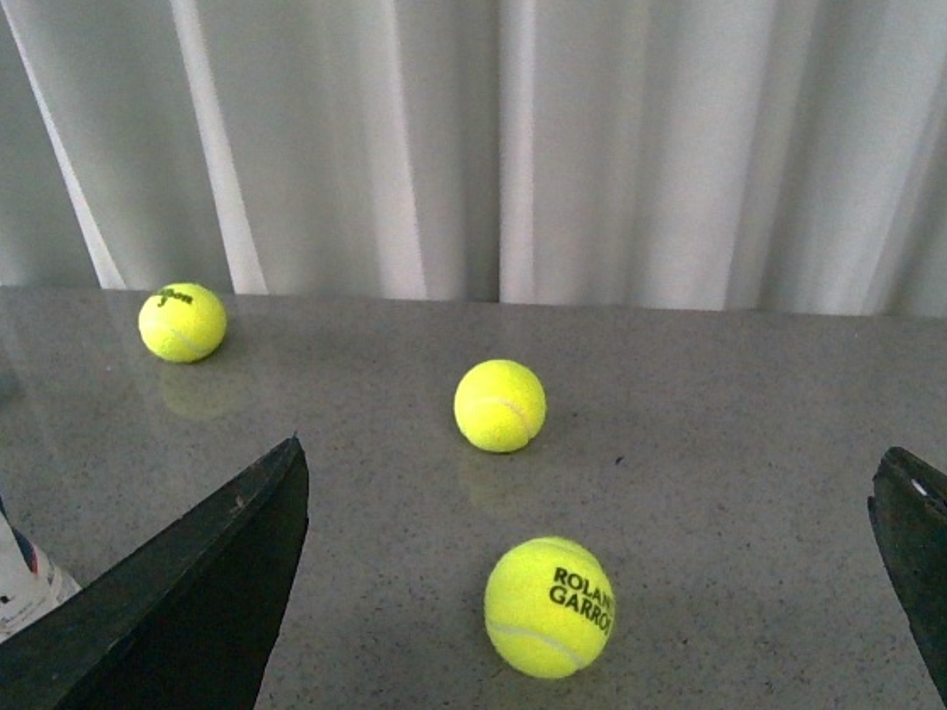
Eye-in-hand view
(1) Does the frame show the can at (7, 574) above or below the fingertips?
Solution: below
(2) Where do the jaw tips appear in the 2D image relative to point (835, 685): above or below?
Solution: above
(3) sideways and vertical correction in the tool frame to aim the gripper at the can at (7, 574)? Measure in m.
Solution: 0.238 m to the left; 0.181 m down
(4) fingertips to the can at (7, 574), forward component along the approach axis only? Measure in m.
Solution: approx. 0.122 m
